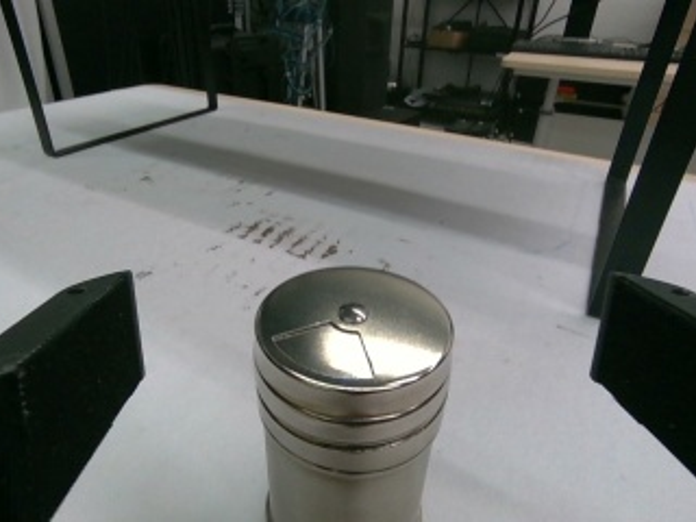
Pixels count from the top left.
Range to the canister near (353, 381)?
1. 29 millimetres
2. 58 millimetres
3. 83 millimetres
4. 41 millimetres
3. 83 millimetres
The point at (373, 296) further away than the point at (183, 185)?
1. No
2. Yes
1. No
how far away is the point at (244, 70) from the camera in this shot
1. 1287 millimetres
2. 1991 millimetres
2. 1991 millimetres
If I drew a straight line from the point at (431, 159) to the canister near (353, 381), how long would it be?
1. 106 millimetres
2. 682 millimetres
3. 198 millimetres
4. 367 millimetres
4. 367 millimetres
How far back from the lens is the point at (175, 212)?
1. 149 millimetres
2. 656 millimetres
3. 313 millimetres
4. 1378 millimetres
3. 313 millimetres
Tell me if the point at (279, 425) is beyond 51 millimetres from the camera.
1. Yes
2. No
1. Yes
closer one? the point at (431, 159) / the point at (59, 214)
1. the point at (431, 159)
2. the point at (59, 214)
2. the point at (59, 214)
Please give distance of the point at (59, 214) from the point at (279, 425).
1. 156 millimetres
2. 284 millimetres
2. 284 millimetres
